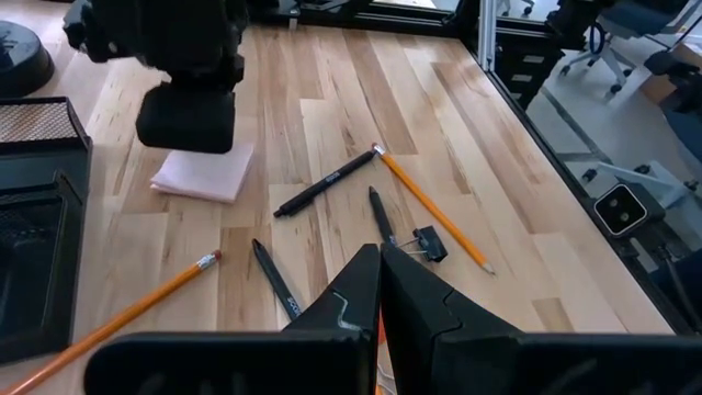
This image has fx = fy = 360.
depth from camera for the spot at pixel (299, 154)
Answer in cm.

About 38.7 centimeters.

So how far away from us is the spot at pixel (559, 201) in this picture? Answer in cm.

It's about 41.7 centimeters away.

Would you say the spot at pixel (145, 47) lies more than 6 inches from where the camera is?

yes

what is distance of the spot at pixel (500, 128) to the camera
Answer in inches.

I'd say 19.3 inches.

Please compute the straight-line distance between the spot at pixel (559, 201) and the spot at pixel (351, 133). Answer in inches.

The distance is about 10.2 inches.

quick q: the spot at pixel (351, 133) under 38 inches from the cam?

yes

